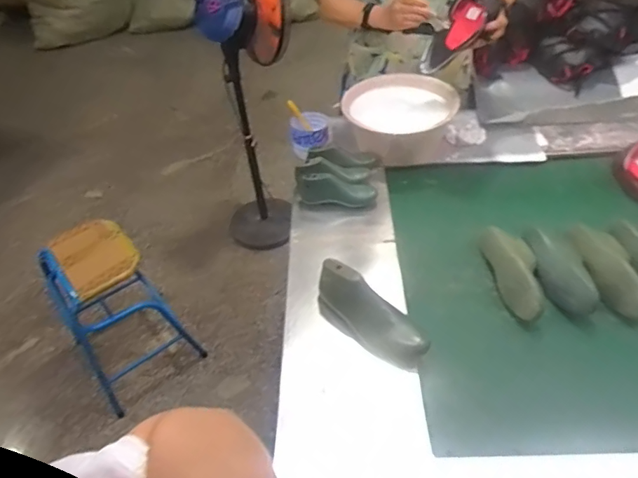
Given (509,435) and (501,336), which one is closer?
(509,435)

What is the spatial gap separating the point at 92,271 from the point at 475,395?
3.645 feet

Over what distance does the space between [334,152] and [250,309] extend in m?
0.912

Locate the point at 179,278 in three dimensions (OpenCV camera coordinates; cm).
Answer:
(-60.9, 17.3, 206.4)

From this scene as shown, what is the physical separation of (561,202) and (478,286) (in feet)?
1.686

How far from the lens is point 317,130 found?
4.230 feet

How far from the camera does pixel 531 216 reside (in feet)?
4.505

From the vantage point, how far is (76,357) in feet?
5.896

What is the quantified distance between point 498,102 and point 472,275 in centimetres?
70.6

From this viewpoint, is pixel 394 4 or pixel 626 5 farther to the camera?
pixel 626 5

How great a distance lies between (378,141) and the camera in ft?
4.146

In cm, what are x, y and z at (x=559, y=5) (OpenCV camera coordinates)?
(82.0, -79.6, 161.7)

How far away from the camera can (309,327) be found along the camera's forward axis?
93.5cm

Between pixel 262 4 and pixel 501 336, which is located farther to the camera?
pixel 262 4

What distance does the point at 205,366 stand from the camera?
5.667 ft

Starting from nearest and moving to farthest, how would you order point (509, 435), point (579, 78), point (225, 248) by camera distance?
1. point (509, 435)
2. point (579, 78)
3. point (225, 248)

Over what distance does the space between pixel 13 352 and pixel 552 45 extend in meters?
2.260

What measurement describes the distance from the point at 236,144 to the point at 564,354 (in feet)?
7.390

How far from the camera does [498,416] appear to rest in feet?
2.581

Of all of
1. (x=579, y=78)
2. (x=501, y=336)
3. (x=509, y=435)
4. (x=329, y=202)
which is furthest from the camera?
(x=579, y=78)

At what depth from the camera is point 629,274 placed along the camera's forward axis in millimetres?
913

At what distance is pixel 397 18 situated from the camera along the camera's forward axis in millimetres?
1189

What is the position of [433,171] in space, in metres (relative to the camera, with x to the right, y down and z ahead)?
(0.321, -0.190, 1.328)
